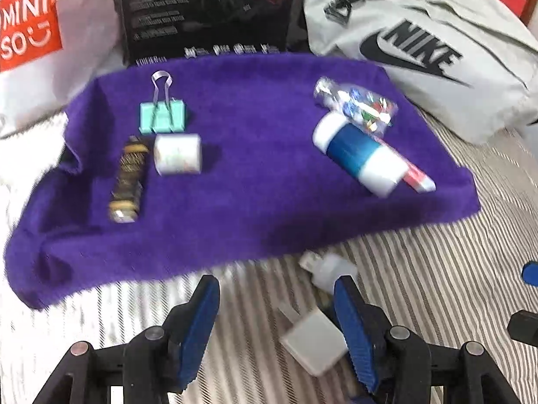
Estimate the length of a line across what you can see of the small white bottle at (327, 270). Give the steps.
Actual size ≈ 2.3 cm
Edges: (318, 288), (336, 254)
Size in the image = √((336 - 318)² + (288 - 254)²) = 38 px
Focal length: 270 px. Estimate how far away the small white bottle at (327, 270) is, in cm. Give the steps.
Depth = focal length · actual size / size in the image = 270 · 2.3 / 38 = 16.3 cm
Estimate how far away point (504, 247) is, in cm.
20.0
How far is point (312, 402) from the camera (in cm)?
12.5
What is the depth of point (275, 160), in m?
0.213
